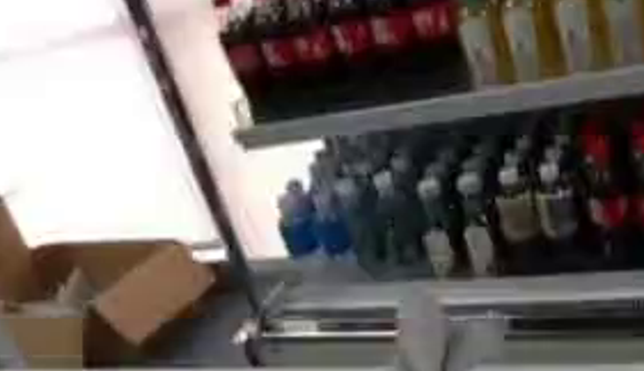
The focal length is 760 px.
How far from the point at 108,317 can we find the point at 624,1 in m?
1.604

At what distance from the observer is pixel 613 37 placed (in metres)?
1.041

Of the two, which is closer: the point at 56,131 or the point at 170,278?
the point at 170,278

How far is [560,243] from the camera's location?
1198 mm

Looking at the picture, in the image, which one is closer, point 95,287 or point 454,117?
point 454,117

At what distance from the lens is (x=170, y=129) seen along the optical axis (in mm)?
2376

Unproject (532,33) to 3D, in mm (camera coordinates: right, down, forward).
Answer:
(308, -221, 1095)

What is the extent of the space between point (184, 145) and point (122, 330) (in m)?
0.546

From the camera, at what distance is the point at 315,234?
4.661 feet

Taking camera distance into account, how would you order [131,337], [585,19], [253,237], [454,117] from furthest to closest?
1. [253,237]
2. [131,337]
3. [454,117]
4. [585,19]

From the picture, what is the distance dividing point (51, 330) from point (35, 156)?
0.789 m

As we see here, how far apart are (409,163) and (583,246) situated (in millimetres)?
343

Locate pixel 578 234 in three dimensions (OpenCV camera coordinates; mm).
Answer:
(415, 79, 1186)

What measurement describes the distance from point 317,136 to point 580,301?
51.6cm

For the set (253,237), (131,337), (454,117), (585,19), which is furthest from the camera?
(253,237)

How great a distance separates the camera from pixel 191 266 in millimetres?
2306

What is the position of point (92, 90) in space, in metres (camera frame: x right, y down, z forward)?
(-0.687, -0.283, 2.445)

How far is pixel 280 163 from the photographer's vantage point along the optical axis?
220.9 centimetres

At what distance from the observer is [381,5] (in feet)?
3.922

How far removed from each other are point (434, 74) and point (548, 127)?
0.823ft

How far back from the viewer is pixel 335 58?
127.5 centimetres

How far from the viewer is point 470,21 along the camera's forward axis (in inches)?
44.53

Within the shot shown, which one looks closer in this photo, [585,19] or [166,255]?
[585,19]
